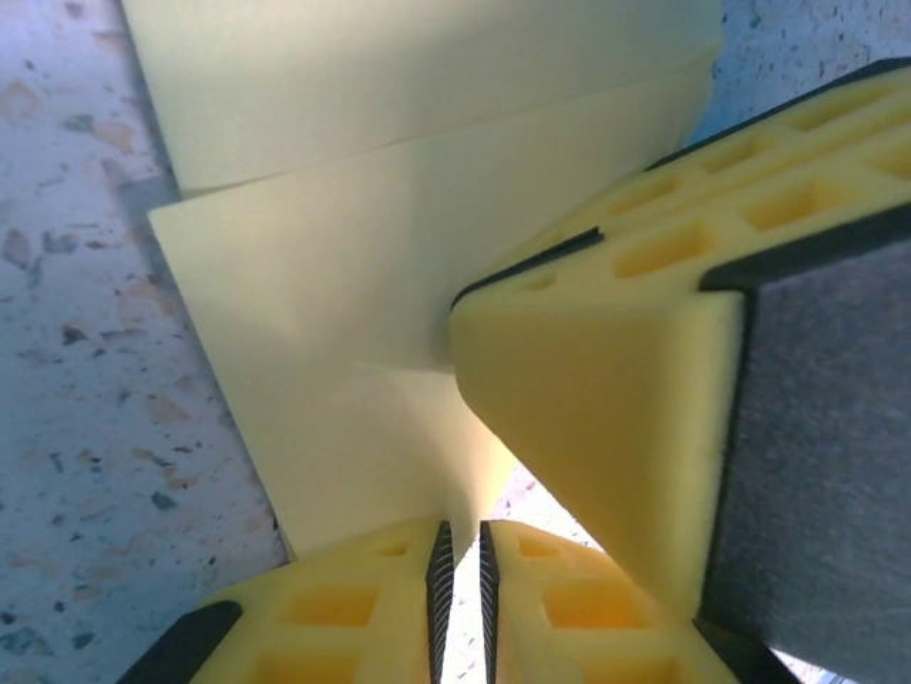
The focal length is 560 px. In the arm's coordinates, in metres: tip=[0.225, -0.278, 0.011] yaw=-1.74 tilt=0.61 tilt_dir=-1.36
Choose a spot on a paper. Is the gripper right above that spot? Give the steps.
Paper: at (266, 86)
Spot straight below the gripper: (456, 538)
Gap right in the image ≈ -0.026 m
Gap up in the image ≈ 0.070 m
Image right, in the arm's axes = (cos(yaw), sin(yaw)) = (cos(-1.74), sin(-1.74)) = (-0.168, -0.986)
Image up, in the arm's axes = (-sin(yaw), cos(yaw)) = (0.986, -0.168)
Move = gap right · image right + gap up · image up = -0.026 · (-0.168, -0.986) + 0.070 · (0.986, -0.168) = (0.073, 0.014) m
Goal = tip + move = (0.225, -0.278) + (0.073, 0.014) = (0.298, -0.264) m
Length of the move = √(0.073² + 0.014²) = 0.074 m
Lined up (within 0.02 m)? 0.074 ≥ 0.02, so no
